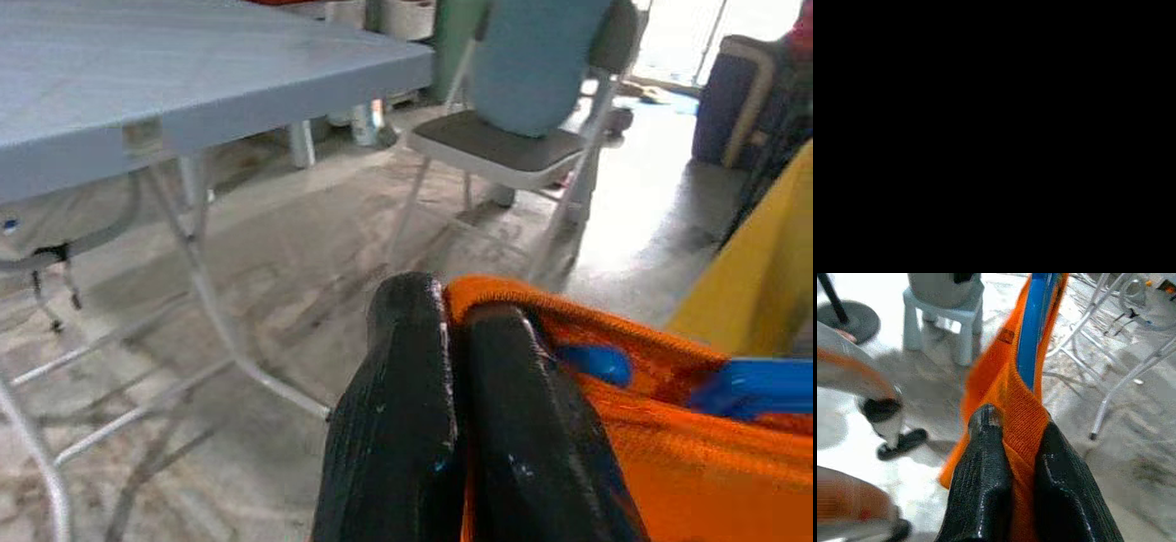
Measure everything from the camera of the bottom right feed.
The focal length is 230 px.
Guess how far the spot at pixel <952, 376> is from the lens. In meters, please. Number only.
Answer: 1.079
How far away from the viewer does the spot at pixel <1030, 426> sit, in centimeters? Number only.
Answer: 6.6
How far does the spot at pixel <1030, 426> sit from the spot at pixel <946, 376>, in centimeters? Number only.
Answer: 104.7
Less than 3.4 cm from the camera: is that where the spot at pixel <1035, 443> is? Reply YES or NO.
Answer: NO
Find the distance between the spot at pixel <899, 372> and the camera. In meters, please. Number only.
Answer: 1.029
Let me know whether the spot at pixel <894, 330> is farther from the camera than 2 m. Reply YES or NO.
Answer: NO
